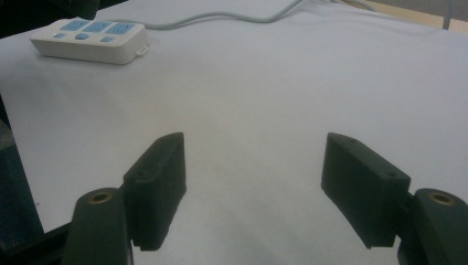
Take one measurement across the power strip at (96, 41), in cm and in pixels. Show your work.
Physical span ≈ 16.8 cm
Edge pixels: (31, 36), (148, 45)
Apparent span = √((148 − 31)² + (45 − 36)²) = 117 px
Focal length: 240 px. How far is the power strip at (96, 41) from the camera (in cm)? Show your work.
Depth = focal length × physical span ÷ apparent span = 240 × 16.8 ÷ 117 = 34.5 cm
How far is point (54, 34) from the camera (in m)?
0.346
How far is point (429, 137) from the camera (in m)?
0.216
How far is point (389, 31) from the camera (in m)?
0.347
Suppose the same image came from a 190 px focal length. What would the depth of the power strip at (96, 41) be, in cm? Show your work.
Depth = focal length × physical span ÷ apparent span = 190 × 16.8 ÷ 117 = 27.3 cm
